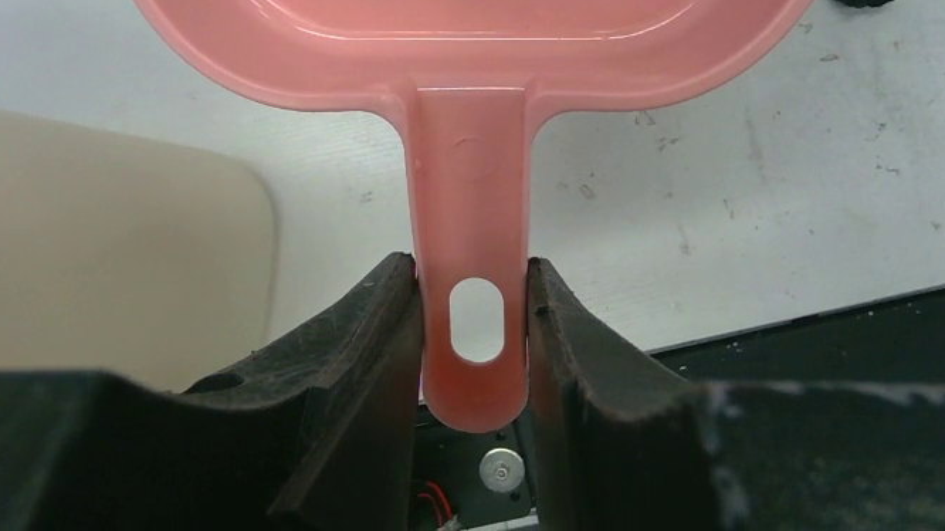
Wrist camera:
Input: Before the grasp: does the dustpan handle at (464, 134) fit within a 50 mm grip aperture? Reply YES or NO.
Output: YES.
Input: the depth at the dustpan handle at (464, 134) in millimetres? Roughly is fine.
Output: 123
